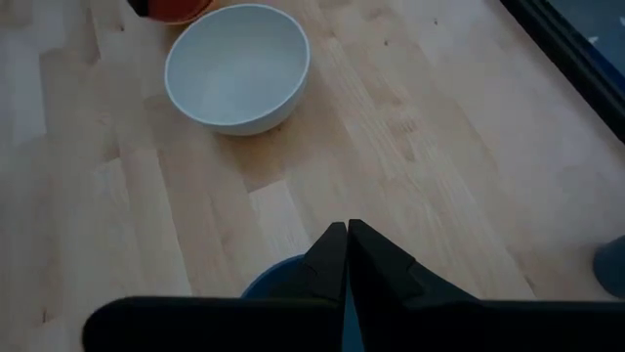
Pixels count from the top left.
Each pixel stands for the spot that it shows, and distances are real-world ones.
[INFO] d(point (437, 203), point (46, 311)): 41.5 cm
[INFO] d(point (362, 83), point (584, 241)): 27.7 cm
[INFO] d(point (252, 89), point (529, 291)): 35.6 cm
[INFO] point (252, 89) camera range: 37.9 cm
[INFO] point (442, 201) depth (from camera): 32.4 cm
